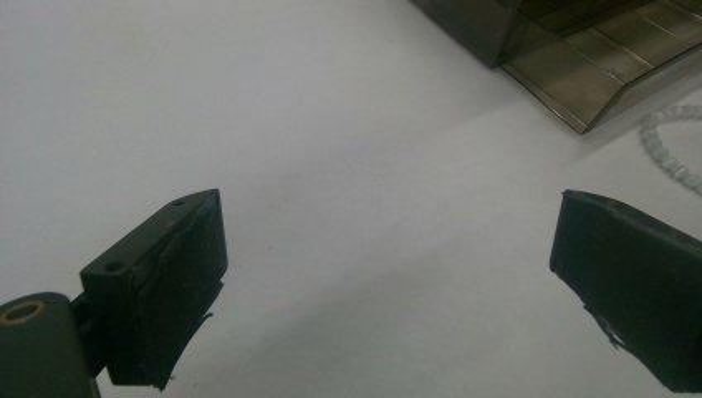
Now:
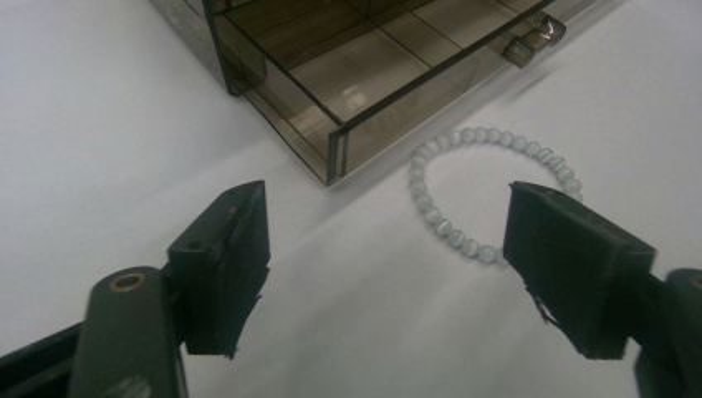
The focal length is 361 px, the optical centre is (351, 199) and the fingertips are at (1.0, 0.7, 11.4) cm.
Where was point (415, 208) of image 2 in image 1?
[650, 158]
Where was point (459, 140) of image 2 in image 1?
[680, 113]
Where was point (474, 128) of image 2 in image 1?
[694, 105]
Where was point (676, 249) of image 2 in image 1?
out of view
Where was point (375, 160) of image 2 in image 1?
[612, 121]
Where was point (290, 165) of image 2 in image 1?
[544, 119]
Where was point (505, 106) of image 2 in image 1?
out of view
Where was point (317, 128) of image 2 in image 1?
[582, 89]
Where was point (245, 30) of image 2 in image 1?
[530, 14]
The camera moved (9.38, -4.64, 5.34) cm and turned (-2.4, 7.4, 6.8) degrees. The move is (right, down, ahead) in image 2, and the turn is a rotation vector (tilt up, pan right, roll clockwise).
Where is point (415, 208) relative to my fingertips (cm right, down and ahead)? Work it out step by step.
In image 1: (650, 158)
Lens distortion: small
Corrected for the turn = (650, 158) rotated by (2.4, -7.4, -6.8) degrees = (573, 117)
Shift in x = 573 - 415 = 158 px
Pixels from centre = 573 - 351 = 222 px
Depth = (focal length * move right - pixels from centre * move ahead) / shift = (361 * 9.38 - 222 * 5.34) / 158 = (3386.18 - 1185.48) / 158 = 2200.7 / 158 = 13.9 cm
Right of the camera = (x - centre x) * depth / focal length = (415 - 351) * 13.9 / 361 = 2.5 cm
Down from the camera = (y - centre y) * depth / focal length = (208 - 199) * 13.9 / 361 = 0.3 cm
Offset = (right, down, depth) - fingertips = (2.5, 0.3, 13.9) - (1.0, 0.7, 11.4) = (1.5, -0.4, 2.5) cm
Would closing now pinch that exact spot? no
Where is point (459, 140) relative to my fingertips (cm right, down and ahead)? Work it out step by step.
In image 1: (680, 113)
Lens distortion: small
Corrected for the turn = (680, 113) rotated by (2.4, -7.4, -6.8) degrees = (595, 73)
Shift in x = 595 - 459 = 136 px
Pixels from centre = 595 - 351 = 244 px
Depth = (focal length * move right - pixels from centre * move ahead) / shift = (361 * 9.38 - 244 * 5.34) / 136 = (3386.18 - 1302.96) / 136 = 2083.22 / 136 = 15.3 cm
Right of the camera = (x - centre x) * depth / focal length = (459 - 351) * 15.3 / 361 = 4.6 cm
Down from the camera = (y - centre y) * depth / focal length = (140 - 199) * 15.3 / 361 = -2.5 cm
Offset = (right, down, depth) - fingertips = (4.6, -2.5, 15.3) - (1.0, 0.7, 11.4) = (3.6, -3.2, 3.9) cm
Would closing now pinch that exact spot? no
